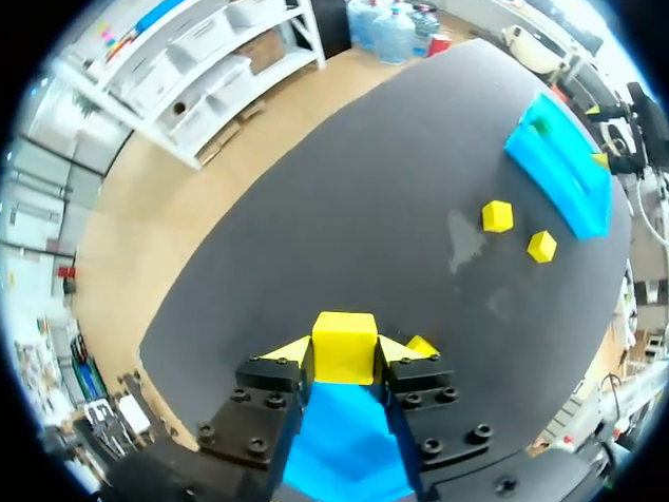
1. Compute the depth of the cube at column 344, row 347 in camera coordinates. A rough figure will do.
10 cm
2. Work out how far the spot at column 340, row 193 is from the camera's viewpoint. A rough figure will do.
27 cm
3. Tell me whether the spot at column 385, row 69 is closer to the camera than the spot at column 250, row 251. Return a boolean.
false
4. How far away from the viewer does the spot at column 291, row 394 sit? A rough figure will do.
6 cm
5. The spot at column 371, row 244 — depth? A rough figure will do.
26 cm
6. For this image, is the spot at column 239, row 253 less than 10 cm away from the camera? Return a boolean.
false
